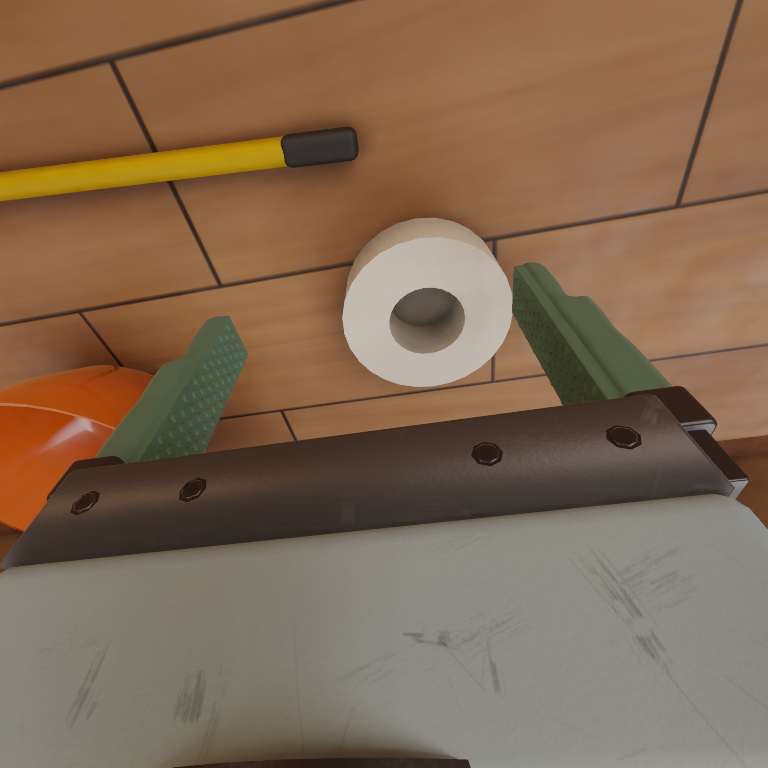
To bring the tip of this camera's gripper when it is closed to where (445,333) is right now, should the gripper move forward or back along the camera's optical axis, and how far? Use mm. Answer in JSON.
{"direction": "forward", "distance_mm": 46}

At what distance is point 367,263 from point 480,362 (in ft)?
0.254

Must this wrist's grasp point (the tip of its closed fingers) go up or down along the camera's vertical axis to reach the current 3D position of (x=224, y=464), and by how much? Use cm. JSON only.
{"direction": "down", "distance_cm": 4.3}

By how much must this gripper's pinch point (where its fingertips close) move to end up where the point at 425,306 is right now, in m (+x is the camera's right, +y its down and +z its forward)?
(0.028, -0.013, 0.052)

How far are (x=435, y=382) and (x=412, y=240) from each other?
3.04 inches

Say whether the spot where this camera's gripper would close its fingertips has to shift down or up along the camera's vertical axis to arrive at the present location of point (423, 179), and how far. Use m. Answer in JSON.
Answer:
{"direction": "up", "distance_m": 0.060}

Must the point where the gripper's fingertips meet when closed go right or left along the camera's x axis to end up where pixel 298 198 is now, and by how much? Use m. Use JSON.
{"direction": "left", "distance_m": 0.033}

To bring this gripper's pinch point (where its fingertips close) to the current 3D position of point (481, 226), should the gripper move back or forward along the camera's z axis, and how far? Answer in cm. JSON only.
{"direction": "forward", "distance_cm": 2.5}

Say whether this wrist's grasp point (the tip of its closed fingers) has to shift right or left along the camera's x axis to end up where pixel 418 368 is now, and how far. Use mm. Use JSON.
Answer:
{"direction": "right", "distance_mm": 23}

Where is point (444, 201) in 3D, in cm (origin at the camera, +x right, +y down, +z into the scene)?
(2.7, -8.2, 16.8)

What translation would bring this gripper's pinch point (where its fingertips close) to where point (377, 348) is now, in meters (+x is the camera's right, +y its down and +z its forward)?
(0.002, 0.010, 0.038)

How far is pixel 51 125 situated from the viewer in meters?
0.149

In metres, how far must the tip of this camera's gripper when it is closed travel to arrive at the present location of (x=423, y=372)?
0.059

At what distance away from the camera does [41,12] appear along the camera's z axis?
12.9 cm

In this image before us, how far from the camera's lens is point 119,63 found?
0.137 m

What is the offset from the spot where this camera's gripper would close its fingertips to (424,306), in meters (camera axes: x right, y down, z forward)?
(0.027, -0.013, 0.052)

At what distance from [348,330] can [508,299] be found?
75 mm

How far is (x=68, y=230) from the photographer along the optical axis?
175mm

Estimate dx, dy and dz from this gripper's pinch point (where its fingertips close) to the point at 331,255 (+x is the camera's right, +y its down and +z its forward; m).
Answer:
(-0.020, -0.035, 0.034)

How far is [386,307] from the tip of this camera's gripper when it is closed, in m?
0.025
